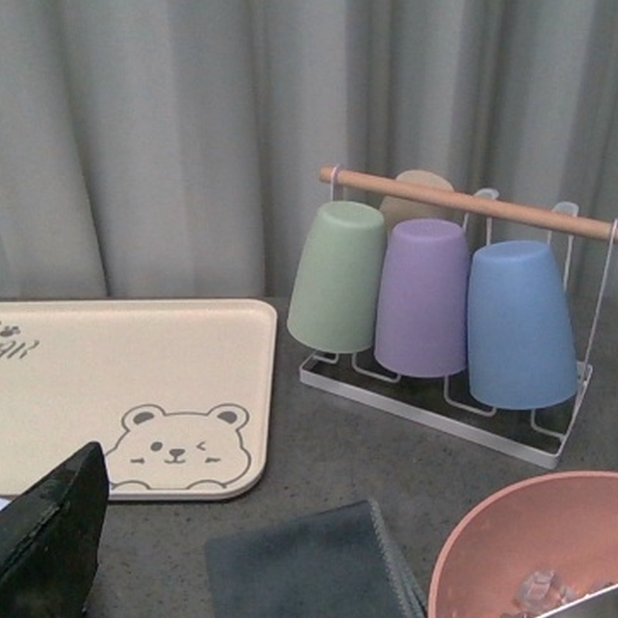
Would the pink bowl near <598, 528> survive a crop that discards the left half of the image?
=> yes
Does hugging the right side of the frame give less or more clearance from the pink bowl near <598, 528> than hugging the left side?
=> less
